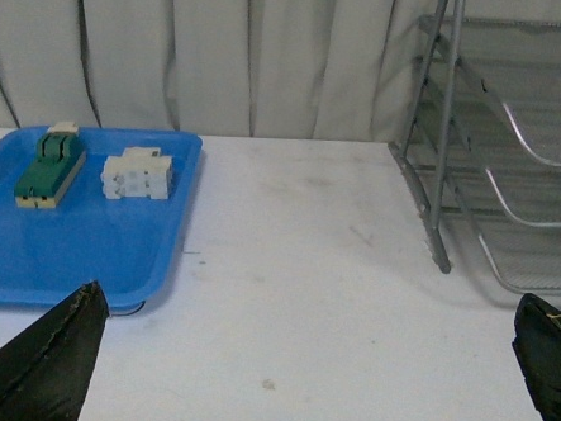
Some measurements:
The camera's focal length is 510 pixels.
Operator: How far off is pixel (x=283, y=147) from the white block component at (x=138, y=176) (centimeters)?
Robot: Approximately 23.3 cm.
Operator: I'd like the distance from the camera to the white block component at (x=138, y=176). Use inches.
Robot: About 22.2 in from the camera.
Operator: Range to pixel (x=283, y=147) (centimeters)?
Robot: Roughly 72.1 cm from the viewpoint.
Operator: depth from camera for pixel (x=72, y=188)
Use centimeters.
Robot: Roughly 60.1 cm from the viewpoint.
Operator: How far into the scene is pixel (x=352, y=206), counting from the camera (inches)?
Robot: Roughly 23.8 in from the viewpoint.
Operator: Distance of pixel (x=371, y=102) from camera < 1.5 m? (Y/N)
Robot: Y
